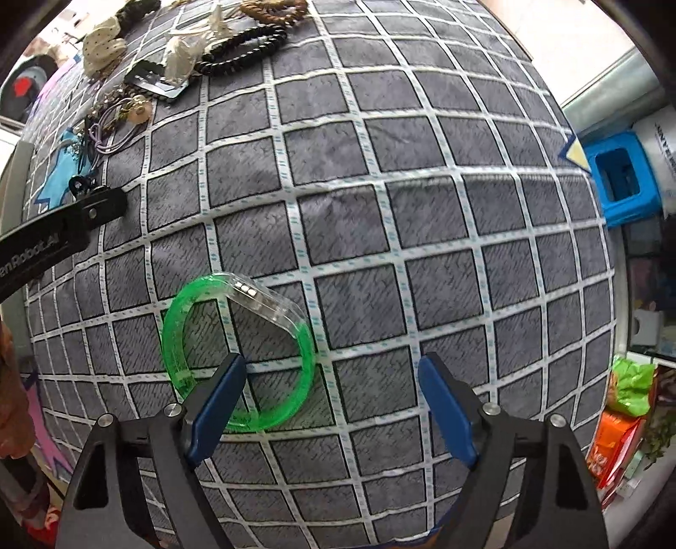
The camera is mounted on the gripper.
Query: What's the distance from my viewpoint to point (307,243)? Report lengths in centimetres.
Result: 12.7cm
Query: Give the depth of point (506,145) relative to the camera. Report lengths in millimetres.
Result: 126mm
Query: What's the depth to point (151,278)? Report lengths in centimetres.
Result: 12.7cm
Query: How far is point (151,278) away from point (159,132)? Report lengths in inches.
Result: 4.1in
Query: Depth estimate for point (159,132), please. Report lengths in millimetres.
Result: 126mm
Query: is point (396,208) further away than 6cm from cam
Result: yep
